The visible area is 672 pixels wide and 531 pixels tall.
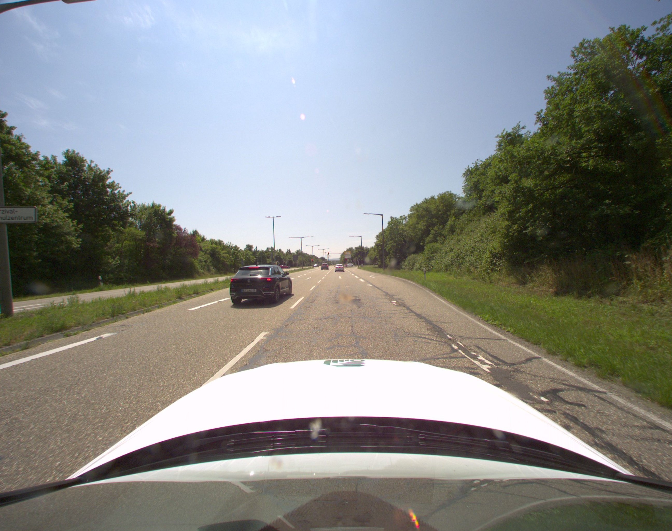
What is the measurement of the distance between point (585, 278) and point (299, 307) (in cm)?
1102

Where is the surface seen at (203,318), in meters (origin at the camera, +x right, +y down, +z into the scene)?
(-3.91, 1.53, 7.15)

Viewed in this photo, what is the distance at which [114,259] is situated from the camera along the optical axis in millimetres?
26325

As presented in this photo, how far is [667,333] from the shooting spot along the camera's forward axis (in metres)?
4.74

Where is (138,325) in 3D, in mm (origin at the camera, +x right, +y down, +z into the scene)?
(-5338, 1604, 6649)

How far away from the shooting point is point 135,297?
1123 cm

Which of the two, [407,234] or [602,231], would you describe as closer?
[602,231]

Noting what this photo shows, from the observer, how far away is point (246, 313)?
793cm

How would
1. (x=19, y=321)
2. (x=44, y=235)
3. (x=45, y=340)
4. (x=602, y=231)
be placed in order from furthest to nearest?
(x=44, y=235) → (x=602, y=231) → (x=19, y=321) → (x=45, y=340)

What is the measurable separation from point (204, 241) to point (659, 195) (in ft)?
205

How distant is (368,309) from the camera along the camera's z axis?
8241mm

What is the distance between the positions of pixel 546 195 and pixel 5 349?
19260 mm

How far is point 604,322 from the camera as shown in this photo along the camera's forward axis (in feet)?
18.4

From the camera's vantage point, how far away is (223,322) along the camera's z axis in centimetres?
664

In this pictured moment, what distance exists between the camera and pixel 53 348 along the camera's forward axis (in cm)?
480

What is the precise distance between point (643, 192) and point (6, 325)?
21.4m

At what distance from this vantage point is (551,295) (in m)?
10.1

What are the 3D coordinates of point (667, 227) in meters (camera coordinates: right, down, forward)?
(10.42, -1.14, 8.02)

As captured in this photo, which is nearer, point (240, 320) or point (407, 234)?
point (240, 320)

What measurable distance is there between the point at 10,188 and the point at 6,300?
8.76 m

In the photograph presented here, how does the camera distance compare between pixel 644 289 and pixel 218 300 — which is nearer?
pixel 644 289

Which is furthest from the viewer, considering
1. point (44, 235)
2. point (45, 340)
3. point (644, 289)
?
point (44, 235)

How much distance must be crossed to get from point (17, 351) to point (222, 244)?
58119 mm
